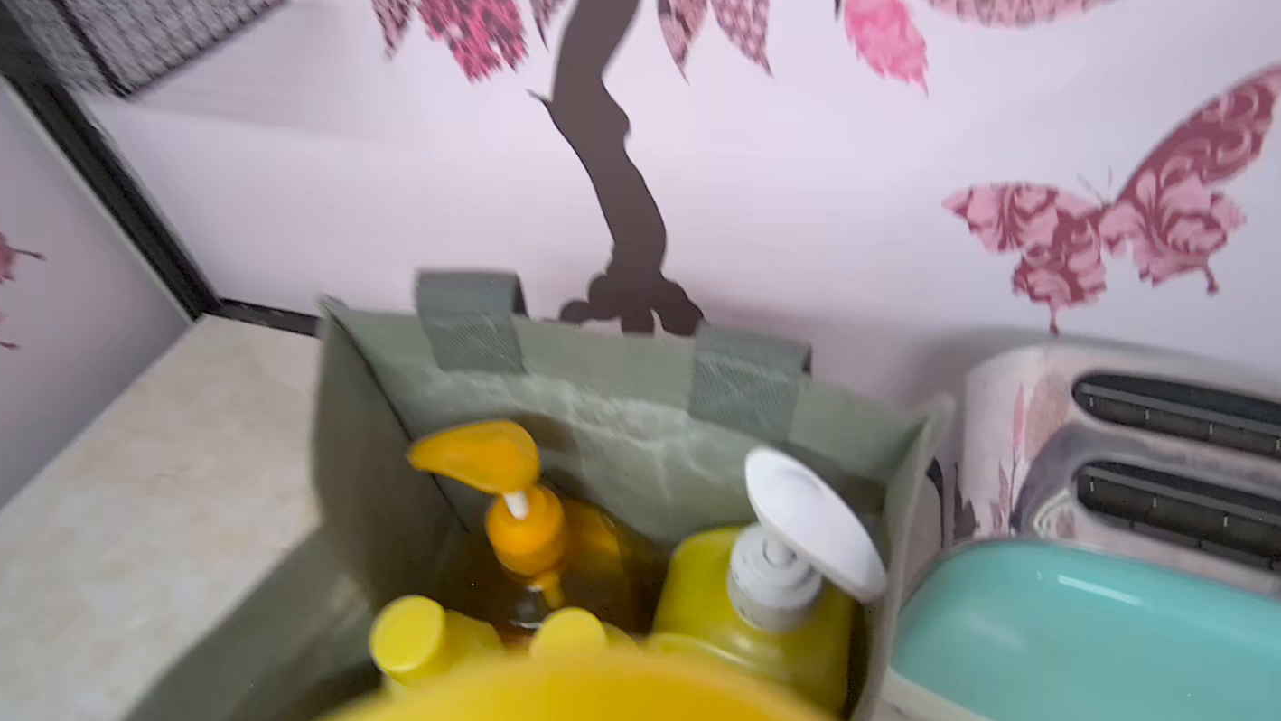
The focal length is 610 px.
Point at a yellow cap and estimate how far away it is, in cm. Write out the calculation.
Pixel: (486, 452)
Opposite edges: (451, 429), (565, 553)
Size in the image = √((565 − 451)² + (553 − 429)²) = 168 px
Actual size ≈ 7.6 cm
Depth = focal length × actual size ÷ size in the image = 610 × 7.6 ÷ 168 = 27.6 cm
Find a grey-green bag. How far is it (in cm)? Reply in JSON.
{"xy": [643, 414], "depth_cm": 26.0}
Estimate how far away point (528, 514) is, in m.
0.279
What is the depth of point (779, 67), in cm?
40.7
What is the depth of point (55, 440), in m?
0.682
